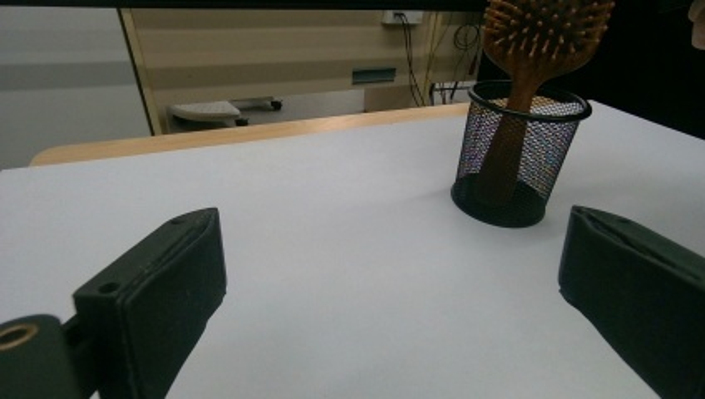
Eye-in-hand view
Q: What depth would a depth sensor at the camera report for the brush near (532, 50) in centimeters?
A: 26.7
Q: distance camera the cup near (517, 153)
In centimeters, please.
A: 26.5
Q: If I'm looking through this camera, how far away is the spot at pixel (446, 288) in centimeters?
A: 23.4
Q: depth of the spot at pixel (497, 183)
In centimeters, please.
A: 28.3
